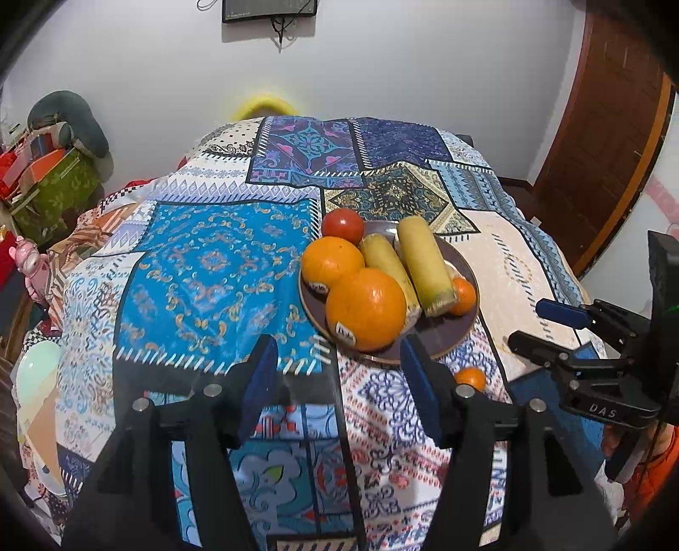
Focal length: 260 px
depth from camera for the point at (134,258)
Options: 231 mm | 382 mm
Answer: 231 mm
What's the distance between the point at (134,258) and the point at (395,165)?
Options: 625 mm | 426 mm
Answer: 426 mm
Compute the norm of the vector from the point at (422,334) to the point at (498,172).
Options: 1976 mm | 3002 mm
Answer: 1976 mm
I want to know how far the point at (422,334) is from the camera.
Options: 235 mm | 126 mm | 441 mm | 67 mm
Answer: 235 mm
